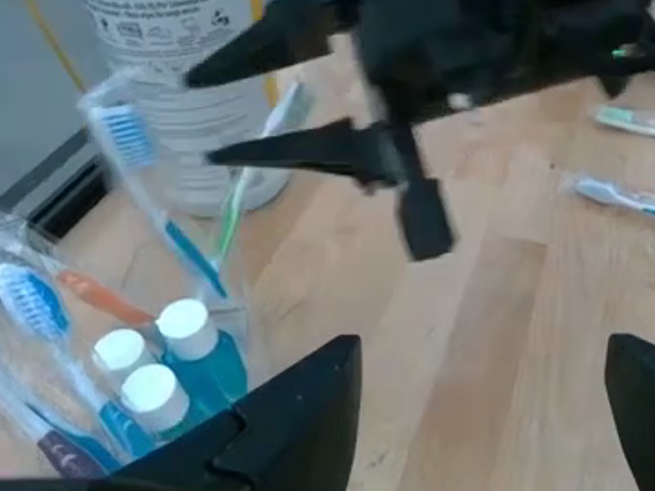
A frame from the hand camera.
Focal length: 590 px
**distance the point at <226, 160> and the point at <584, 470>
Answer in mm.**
About 247 millimeters.

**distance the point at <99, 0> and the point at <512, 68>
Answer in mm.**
About 244 millimeters.

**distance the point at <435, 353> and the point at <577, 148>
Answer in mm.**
About 247 millimeters.

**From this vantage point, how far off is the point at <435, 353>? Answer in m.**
About 0.367 meters.

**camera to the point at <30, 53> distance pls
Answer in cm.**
About 252.3 centimeters.

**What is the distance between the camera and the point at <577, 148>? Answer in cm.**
About 48.8 centimeters.

